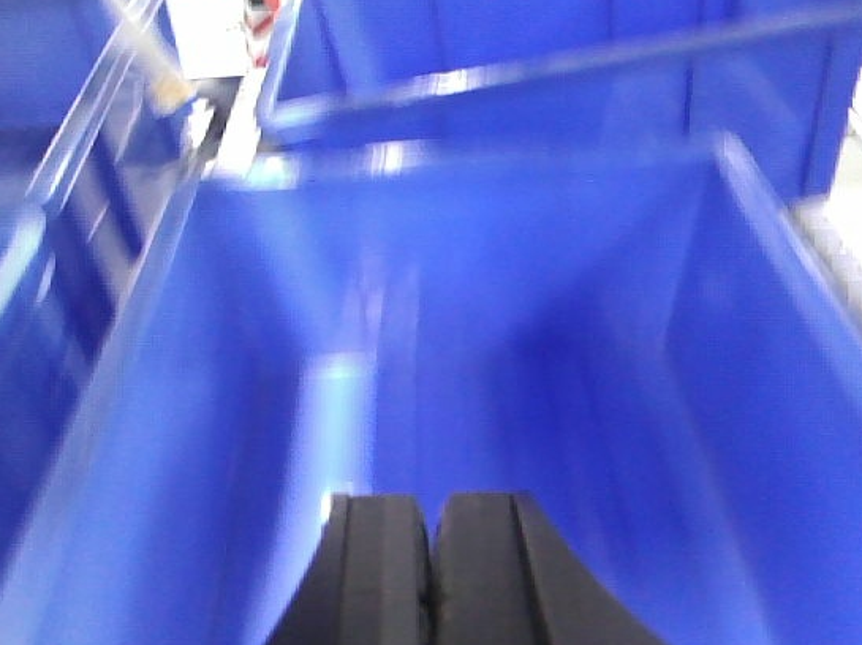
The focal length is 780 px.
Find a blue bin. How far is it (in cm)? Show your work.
Position in the image: (736, 79)
Endpoints: (264, 90), (851, 90)
Size in the image = 851 − 264 = 587 px
True size ≈ 45.7 cm
Depth = focal length × true size ÷ size in the image = 780 × 45.7 ÷ 587 = 60.7 cm
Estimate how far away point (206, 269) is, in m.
0.483
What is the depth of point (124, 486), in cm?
34.5
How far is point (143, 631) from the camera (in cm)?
35.2
